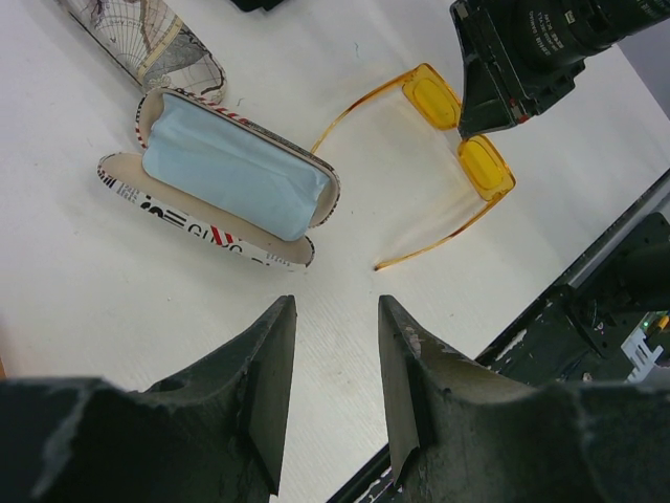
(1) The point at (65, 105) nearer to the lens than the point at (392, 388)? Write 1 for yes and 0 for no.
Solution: 0
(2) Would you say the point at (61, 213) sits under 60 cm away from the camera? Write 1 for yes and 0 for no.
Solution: 1
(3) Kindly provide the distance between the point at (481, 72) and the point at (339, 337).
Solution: 23.4 cm
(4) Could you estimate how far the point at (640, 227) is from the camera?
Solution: 46.4 cm
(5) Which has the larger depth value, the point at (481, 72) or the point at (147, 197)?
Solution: the point at (481, 72)
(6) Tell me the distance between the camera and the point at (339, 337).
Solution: 33.3 cm
